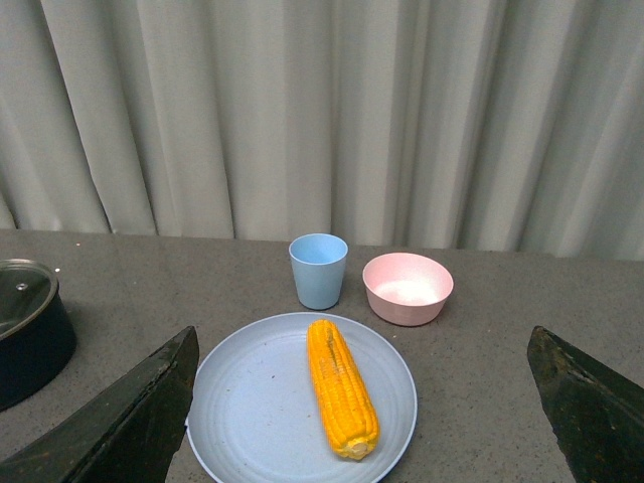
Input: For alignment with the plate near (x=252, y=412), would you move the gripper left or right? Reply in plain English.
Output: Relative to the gripper, the plate is on the left.
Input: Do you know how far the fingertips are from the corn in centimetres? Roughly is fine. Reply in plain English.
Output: From the fingertips, the distance to the corn comes to 29 cm.
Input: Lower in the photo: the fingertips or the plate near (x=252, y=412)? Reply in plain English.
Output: The plate near (x=252, y=412) is lower in the photo.
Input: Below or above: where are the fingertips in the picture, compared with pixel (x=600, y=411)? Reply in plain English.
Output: The fingertips appear above pixel (x=600, y=411) in the picture.
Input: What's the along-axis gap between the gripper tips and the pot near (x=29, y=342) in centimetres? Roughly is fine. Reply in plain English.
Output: To be level with the pot, the gripper must still advance 23 cm.
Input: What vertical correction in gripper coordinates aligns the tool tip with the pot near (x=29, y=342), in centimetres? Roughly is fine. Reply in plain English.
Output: In the gripper's frame, the vertical correction needed to align with the pot near (x=29, y=342) is 22 cm down.
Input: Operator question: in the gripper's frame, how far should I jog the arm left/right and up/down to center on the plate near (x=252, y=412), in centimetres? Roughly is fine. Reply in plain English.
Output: In the gripper frame, pointing the fingers straight at the plate near (x=252, y=412) calls for a shift of 8 cm left and 28 cm down.
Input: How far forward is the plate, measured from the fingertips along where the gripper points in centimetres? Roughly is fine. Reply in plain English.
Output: The approach-axis offset between the TCP and the plate is 19 cm.
